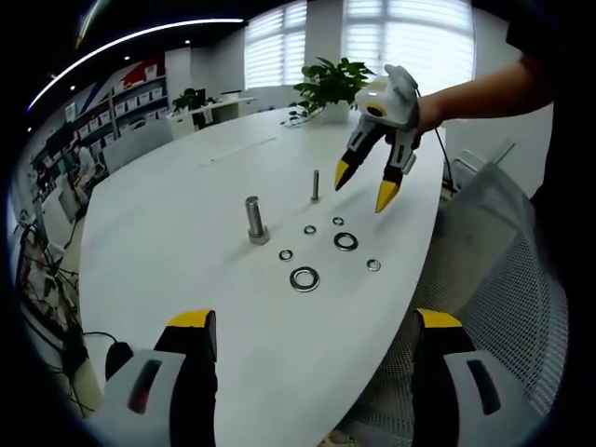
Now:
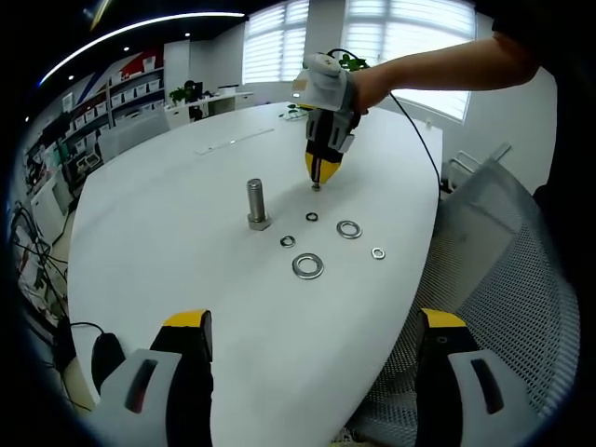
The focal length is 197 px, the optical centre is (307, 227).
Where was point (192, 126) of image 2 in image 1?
[194, 136]
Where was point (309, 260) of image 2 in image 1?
[306, 273]
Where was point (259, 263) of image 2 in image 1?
[258, 277]
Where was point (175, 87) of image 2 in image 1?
[178, 94]
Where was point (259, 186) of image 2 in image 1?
[256, 204]
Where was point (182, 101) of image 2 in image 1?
[186, 108]
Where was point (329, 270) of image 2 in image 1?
[324, 283]
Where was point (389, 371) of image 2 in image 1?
[379, 380]
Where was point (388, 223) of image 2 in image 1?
[386, 233]
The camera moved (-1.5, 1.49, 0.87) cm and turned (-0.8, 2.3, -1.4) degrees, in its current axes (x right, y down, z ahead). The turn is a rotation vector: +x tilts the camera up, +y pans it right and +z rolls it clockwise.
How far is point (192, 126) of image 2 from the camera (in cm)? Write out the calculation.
In image 1: (194, 136)
Lens distortion: too large to triangulate
Depth ≈ 78.4 cm
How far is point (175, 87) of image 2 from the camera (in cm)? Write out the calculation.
In image 1: (178, 94)
Lens distortion: too large to triangulate
Depth ≈ 269.2 cm
